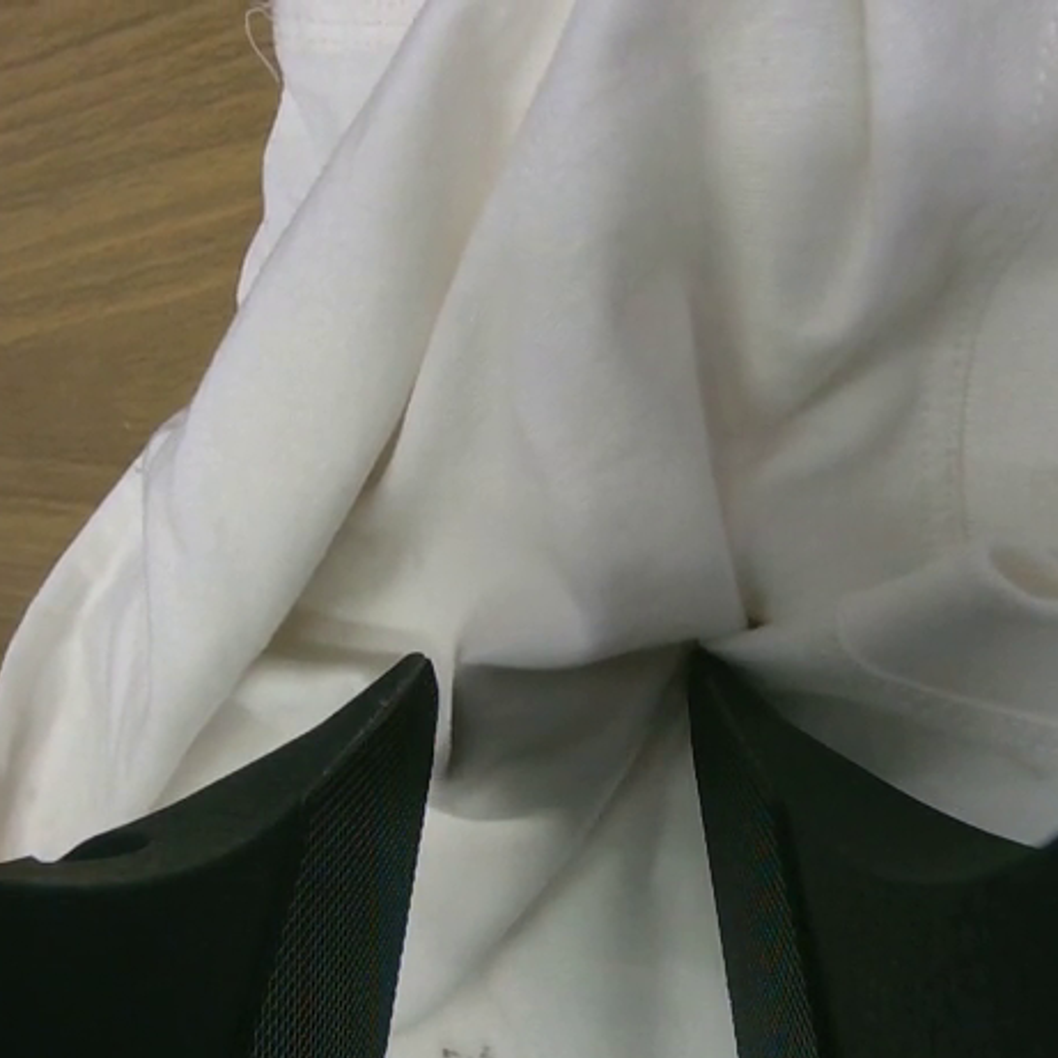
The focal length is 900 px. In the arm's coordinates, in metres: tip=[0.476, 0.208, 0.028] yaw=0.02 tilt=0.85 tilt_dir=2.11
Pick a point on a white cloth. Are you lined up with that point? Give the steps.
White cloth: at (852, 345)
Where the gripper would land if lowered vertically: (559, 674)
Error right in the image ≈ 0.046 m
Error up in the image ≈ 0.052 m
Image right, in the arm's axes = (cos(yaw), sin(yaw)) = (cos(0.02), sin(0.02)) = (1.000, 0.020)
Image up, in the arm's axes = (-sin(yaw), cos(yaw)) = (-0.020, 1.000)
Move = error right × image right + error up × image up = 0.046 × (1.000, 0.020) + 0.052 × (-0.020, 1.000) = (0.045, 0.053) m
Goal = tip + move = (0.476, 0.208) + (0.045, 0.053) = (0.521, 0.261) m
Length of the move = √(0.045² + 0.053²) = 0.070 m
Lined up (within 0.02 m)? 0.070 ≥ 0.02, so no
